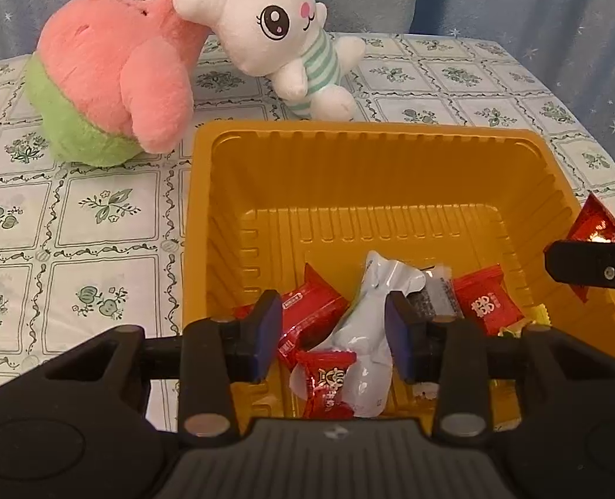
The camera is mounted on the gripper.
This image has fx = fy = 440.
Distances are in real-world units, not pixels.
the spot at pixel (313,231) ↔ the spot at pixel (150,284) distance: 4.8 inches
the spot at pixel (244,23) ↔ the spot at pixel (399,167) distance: 6.3 inches
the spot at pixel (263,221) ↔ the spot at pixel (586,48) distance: 26.9 inches
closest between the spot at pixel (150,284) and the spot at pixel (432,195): The spot at pixel (150,284)
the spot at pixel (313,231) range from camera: 12.6 inches
